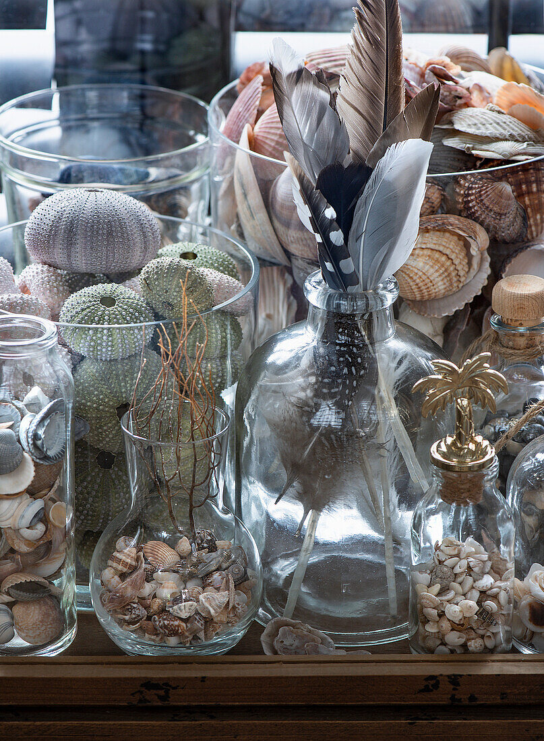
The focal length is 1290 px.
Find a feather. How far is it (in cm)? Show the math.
Position in the image: (389, 212)
Edge pixels: (364, 289), (412, 139)
Span in the image = √((412 − 364)² + (289 − 139)²) = 157 px
Actual span ≈ 7.0 cm
Depth = focal length × actual span ÷ span in the image = 1290 × 7.0 ÷ 157 = 57.5 cm
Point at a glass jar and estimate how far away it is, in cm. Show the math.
Position in the image: (336, 462)
Edge pixels: (336, 643), (340, 294)
Span in the image = √((340 − 336)² + (643 − 294)²) = 349 px
Actual span ≈ 16.8 cm
Depth = focal length × actual span ÷ span in the image = 1290 × 16.8 ÷ 349 = 62.1 cm
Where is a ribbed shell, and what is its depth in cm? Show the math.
Position in the image: (92, 231)
Edge pixels: (24, 230), (159, 234)
Span in the image = √((159 − 24)² + (234 − 230)²) = 135 px
Actual span ≈ 6.9 cm
Depth = focal length × actual span ÷ span in the image = 1290 × 6.9 ÷ 135 = 65.9 cm
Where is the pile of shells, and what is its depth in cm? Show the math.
Position in the image: (177, 587)
Edge pixels: (103, 591), (255, 583)
Span in the image = √((255 − 103)² + (591 − 583)²) = 152 px
Actual span ≈ 6.9 cm
Depth = focal length × actual span ÷ span in the image = 1290 × 6.9 ÷ 152 = 58.6 cm
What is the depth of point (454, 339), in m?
0.71
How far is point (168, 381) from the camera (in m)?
0.62
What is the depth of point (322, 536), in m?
0.63
